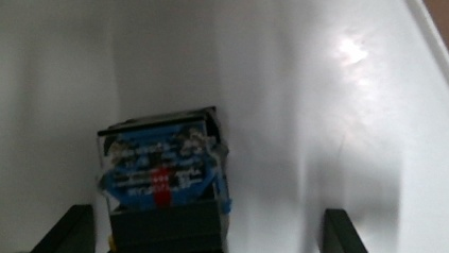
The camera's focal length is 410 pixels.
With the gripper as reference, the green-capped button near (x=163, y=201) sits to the left.
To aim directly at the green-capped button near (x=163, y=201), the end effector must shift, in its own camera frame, up.
